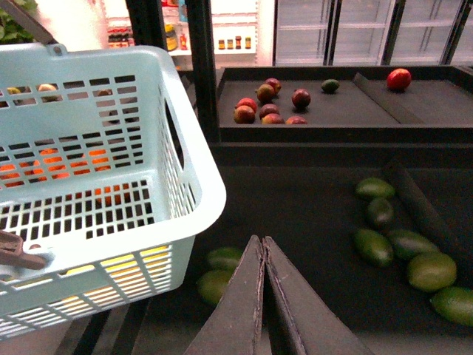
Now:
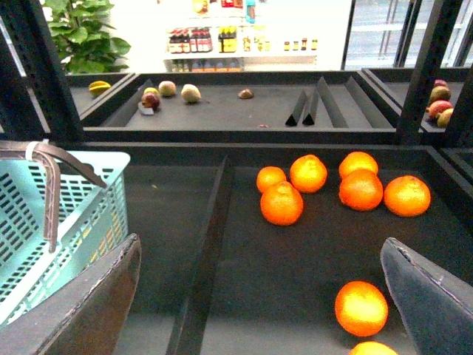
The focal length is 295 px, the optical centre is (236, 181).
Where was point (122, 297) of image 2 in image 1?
on the gripper
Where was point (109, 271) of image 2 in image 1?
on the gripper
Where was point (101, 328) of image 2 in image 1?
on the gripper
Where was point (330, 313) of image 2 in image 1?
hidden
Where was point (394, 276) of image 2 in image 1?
on the gripper
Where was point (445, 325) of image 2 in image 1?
on the gripper
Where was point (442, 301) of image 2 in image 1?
on the gripper
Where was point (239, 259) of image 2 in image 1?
hidden
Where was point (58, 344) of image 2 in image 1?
on the gripper
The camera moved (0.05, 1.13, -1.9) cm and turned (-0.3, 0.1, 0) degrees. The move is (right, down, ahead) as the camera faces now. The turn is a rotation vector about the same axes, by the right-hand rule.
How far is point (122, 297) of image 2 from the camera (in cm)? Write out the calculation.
Same point in image 1: it moves with the camera, so can't triangulate
Depth ≈ 8.5 cm
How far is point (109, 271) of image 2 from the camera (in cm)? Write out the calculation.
Same point in image 1: it moves with the camera, so can't triangulate
Depth ≈ 7.8 cm
